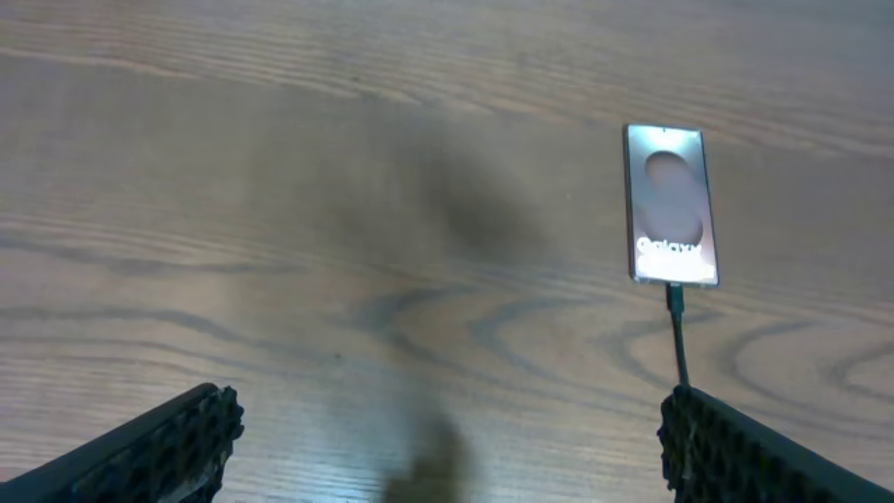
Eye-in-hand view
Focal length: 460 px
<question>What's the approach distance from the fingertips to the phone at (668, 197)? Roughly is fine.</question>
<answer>~13 inches</answer>
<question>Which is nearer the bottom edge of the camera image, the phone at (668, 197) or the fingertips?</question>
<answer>The fingertips</answer>
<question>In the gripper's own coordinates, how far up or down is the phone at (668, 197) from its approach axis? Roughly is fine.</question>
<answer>3 inches down</answer>
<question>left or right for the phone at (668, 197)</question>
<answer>Right</answer>
